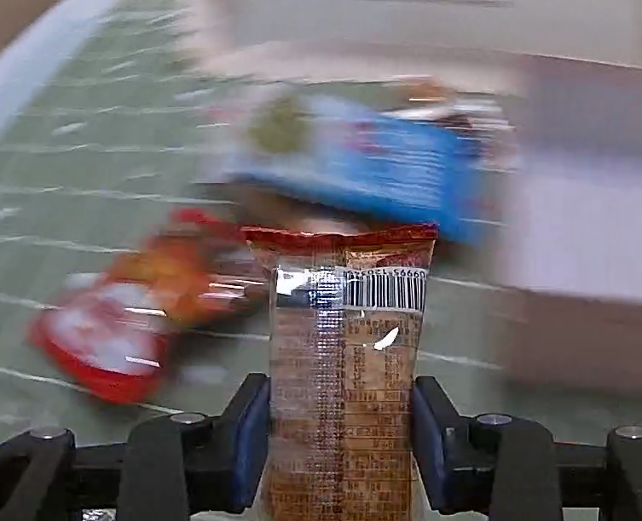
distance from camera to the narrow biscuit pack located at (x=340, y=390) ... 4.9 in.
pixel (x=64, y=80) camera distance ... 21.3 in.
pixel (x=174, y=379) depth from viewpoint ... 11.9 in.
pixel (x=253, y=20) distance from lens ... 19.4 in.
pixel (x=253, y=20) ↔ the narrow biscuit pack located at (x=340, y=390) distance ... 17.1 in.
